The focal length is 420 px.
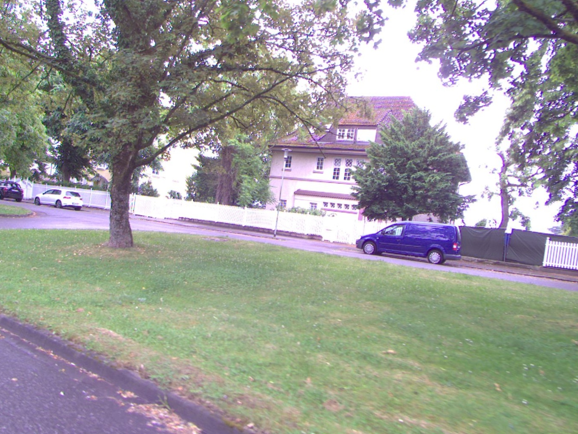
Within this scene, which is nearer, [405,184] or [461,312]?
[461,312]

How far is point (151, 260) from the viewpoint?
9872mm

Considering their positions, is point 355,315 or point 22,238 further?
point 22,238

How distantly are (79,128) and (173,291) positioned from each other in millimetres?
33186

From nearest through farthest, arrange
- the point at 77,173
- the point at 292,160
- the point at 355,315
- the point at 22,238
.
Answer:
the point at 355,315, the point at 22,238, the point at 292,160, the point at 77,173

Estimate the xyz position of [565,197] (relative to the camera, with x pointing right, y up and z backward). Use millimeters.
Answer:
(13996, 955, -21796)

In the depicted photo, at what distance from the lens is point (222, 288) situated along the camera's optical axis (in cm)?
798

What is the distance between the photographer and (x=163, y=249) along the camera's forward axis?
1175 cm

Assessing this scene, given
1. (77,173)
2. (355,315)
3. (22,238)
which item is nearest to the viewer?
(355,315)

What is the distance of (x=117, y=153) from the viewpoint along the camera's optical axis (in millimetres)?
10497

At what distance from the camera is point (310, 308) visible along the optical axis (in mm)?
6854

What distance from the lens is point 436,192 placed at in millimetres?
22732

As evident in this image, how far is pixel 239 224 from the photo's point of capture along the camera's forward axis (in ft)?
96.6

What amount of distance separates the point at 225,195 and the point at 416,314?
25.7 m

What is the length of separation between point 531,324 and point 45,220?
19275 millimetres

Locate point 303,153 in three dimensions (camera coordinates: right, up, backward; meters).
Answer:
(1.19, 5.10, -35.61)

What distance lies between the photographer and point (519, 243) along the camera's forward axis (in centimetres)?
2194

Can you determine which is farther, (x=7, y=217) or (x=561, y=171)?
(x=561, y=171)

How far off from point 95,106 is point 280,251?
6.96 m

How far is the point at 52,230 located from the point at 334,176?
2572 centimetres

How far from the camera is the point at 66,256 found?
9.28 m

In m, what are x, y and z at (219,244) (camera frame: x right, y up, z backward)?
(-2.41, -0.91, -14.36)

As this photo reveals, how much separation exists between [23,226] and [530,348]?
54.1ft
